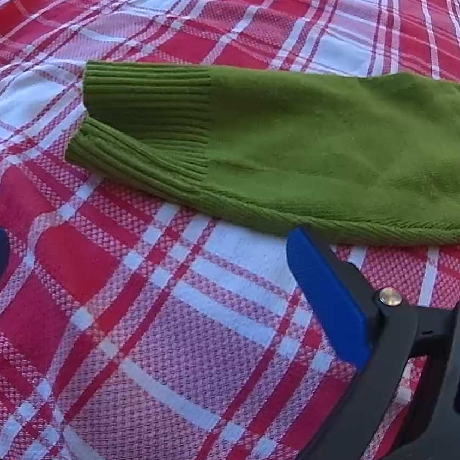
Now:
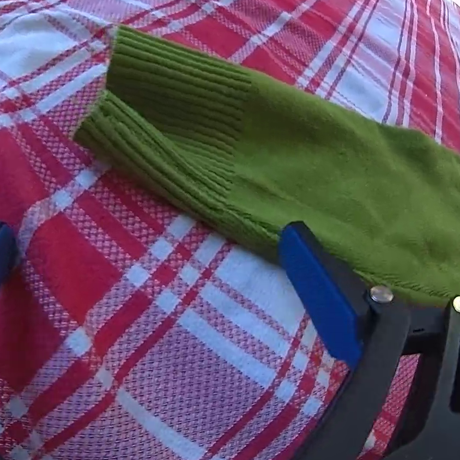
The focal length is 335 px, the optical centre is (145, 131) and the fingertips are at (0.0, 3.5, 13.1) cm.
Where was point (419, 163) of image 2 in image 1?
[412, 103]
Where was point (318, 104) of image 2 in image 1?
[289, 78]
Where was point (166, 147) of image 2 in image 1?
[142, 150]
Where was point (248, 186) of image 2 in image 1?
[223, 166]
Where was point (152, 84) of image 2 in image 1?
[123, 102]
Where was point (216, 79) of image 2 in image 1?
[178, 83]
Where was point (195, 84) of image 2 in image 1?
[161, 92]
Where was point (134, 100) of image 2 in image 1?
[110, 118]
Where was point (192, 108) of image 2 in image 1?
[161, 113]
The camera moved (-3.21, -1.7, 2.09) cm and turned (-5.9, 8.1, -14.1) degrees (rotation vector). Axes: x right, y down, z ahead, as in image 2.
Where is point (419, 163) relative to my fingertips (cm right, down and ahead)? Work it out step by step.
Same point in image 1: (412, 103)
Lens distortion: too large to triangulate
Depth by eye ≈ 16.3 cm
Right of the camera ≈ 18.0 cm
Down from the camera ≈ 2.1 cm
From the fingertips = (right, down, depth) − fingertips = (18.0, 2.1, 16.3) − (0.0, 3.5, 13.1) = (18.0, -1.4, 3.2) cm
Is that point where the fingertips would close? no
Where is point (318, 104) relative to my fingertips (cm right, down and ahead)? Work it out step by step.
Same point in image 1: (289, 78)
Lens distortion: too large to triangulate
Depth by eye ≈ 16.1 cm
Right of the camera ≈ 9.2 cm
Down from the camera ≈ -1.4 cm
From the fingertips = (right, down, depth) − fingertips = (9.2, -1.4, 16.1) − (0.0, 3.5, 13.1) = (9.2, -4.9, 3.0) cm
Is that point where the fingertips would close? no
